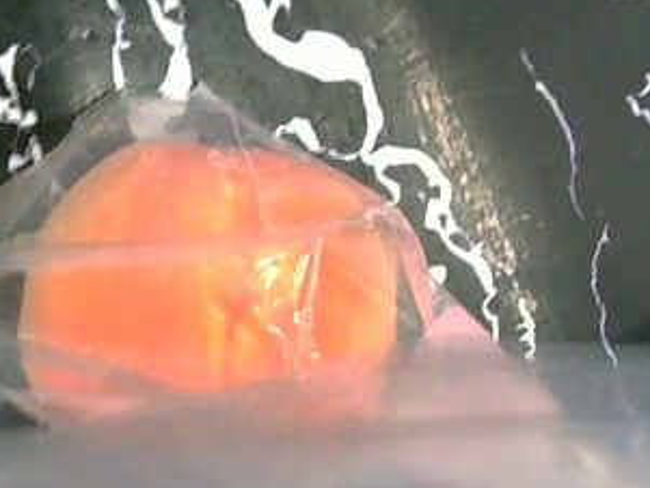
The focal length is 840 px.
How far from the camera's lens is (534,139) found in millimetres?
256

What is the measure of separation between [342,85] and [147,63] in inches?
2.07

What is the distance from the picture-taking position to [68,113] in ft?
0.69

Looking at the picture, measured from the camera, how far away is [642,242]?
275 millimetres

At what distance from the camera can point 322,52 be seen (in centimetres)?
23.1

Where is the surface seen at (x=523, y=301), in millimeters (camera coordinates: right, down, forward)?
(61, 18, 264)

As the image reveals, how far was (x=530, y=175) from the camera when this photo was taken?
0.846 ft

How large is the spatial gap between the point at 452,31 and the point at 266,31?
0.175 feet

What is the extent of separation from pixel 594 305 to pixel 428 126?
0.270ft

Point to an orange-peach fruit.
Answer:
(212, 270)

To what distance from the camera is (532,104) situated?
0.835 ft

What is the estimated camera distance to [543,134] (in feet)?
0.84

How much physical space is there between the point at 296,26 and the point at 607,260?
0.12m

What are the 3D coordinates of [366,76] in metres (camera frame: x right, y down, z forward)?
(0.011, -0.045, 0.236)

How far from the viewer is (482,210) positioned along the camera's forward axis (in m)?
0.25
